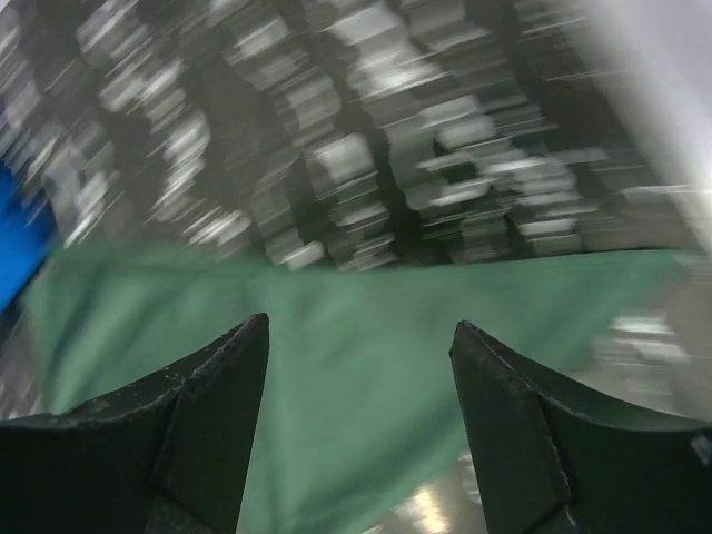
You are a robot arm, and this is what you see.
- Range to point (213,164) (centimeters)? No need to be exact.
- I'd estimate 31 centimetres.
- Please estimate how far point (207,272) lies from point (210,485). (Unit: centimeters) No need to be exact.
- Looks like 24 centimetres.
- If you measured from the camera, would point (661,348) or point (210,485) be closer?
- Looks like point (210,485).
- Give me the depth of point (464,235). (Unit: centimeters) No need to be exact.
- Looks like 25 centimetres.
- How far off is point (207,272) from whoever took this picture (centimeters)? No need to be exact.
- 31 centimetres.
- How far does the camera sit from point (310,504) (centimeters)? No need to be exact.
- The camera is 31 centimetres from point (310,504).
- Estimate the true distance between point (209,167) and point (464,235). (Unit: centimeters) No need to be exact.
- About 19 centimetres, straight-line.
